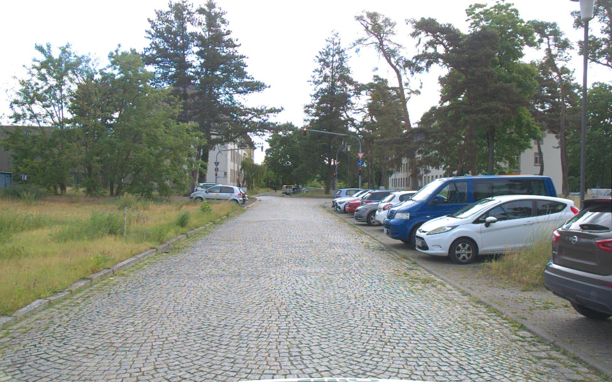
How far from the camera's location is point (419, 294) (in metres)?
7.67

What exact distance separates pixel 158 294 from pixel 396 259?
20.7ft

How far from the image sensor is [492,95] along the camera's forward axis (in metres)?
39.4

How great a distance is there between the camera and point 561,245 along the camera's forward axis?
6.37 m

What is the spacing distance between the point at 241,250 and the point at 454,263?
16.5 feet

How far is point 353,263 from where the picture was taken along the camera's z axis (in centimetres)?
1095

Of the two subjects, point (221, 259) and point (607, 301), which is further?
point (221, 259)

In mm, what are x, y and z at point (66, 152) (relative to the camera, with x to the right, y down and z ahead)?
(-16192, -2261, 34096)

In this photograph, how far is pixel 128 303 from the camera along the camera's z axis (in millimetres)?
6915

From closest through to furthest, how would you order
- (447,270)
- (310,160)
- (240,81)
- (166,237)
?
1. (447,270)
2. (166,237)
3. (240,81)
4. (310,160)

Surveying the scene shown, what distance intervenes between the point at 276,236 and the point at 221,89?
38.5 m

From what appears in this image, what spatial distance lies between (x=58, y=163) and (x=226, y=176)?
143ft

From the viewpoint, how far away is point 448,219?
39.4 feet

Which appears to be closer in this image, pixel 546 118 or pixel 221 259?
pixel 221 259

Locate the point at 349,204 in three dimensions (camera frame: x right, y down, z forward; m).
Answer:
(2.13, 0.89, 28.48)

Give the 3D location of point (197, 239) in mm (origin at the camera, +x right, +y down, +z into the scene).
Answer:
(-3454, 1504, 15636)

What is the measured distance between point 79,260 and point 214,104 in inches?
1867

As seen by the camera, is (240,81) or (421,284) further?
(240,81)

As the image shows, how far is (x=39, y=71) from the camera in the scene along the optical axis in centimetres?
3250

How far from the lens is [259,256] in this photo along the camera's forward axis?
11314mm

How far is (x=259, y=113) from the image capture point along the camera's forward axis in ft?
189

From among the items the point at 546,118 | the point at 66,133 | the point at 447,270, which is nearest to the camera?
the point at 447,270

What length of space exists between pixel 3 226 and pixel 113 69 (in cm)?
2351
